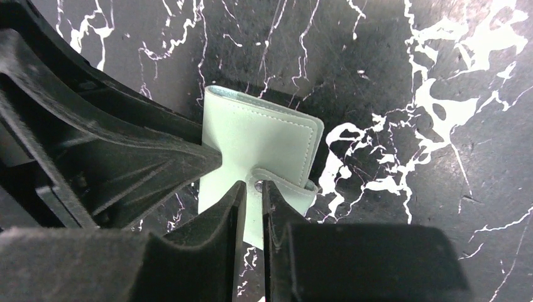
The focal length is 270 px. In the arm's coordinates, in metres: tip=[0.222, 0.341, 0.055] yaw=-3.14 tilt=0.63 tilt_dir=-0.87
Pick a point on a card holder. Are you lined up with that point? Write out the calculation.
Card holder: at (265, 135)
Where the gripper would land if lowered straight down: (268, 169)
Offset right in the picture ≈ -0.002 m
Offset up in the picture ≈ 0.022 m
Picture right, in the arm's axes = (cos(yaw), sin(yaw)) = (cos(-3.14), sin(-3.14)) = (-1.000, -0.002)
Picture up, in the arm's axes = (-sin(yaw), cos(yaw)) = (0.002, -1.000)
Move = offset right × picture right + offset up × picture up = -0.002 × (-1.000, -0.002) + 0.022 × (0.002, -1.000) = (0.002, -0.022) m
New position = tip + move = (0.222, 0.341) + (0.002, -0.022) = (0.224, 0.319) m
Distance to move = √(0.002² + (-0.022)²) = 0.022 m
Lined up (within 0.02 m)? 0.022 ≥ 0.02, so no
